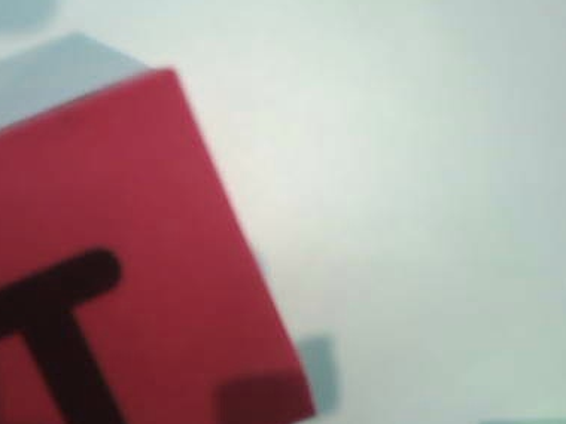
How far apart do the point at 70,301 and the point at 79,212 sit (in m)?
0.01

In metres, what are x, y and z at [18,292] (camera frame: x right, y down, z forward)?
(-0.031, 0.010, 0.079)

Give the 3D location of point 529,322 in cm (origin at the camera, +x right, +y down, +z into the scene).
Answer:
(5.6, 2.5, 15.8)

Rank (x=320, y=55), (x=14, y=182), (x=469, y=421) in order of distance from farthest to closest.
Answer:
1. (x=469, y=421)
2. (x=320, y=55)
3. (x=14, y=182)

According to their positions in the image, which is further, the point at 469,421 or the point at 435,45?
the point at 469,421

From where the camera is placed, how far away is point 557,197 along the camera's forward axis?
153 mm

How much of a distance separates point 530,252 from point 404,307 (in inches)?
1.23

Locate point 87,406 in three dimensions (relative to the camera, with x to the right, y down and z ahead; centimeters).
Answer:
(-2.4, 2.4, 8.4)

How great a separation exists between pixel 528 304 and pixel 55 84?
112 mm

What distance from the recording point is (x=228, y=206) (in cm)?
8.4

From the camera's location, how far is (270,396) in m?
0.09

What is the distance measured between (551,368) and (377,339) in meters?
0.04

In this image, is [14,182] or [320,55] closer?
[14,182]

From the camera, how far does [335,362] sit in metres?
0.15

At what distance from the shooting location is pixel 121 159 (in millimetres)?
80

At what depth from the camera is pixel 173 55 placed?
0.417 feet

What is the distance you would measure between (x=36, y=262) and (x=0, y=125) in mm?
54

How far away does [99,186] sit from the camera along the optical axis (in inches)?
3.14

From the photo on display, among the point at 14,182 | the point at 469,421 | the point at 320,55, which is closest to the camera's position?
the point at 14,182

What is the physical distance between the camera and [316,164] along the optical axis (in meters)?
0.14

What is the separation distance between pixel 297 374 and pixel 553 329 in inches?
3.60

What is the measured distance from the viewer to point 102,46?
0.12 m

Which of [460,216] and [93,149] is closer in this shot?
[93,149]
